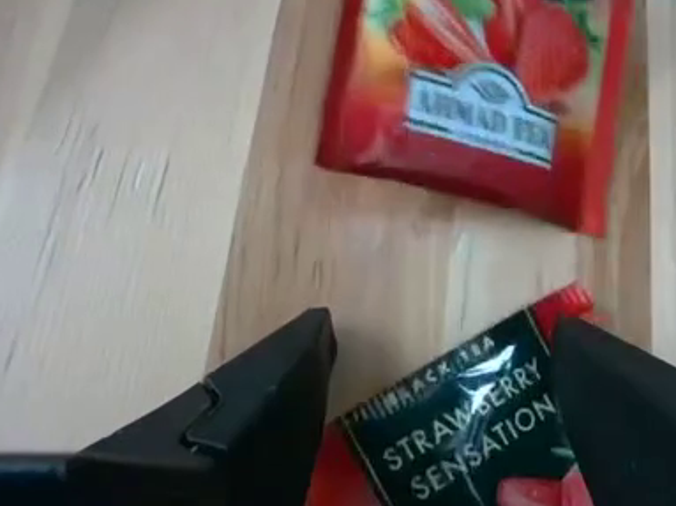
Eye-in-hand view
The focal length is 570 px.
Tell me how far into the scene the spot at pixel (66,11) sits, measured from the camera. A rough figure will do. approx. 0.12 m
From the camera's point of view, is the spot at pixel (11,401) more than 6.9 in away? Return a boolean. false
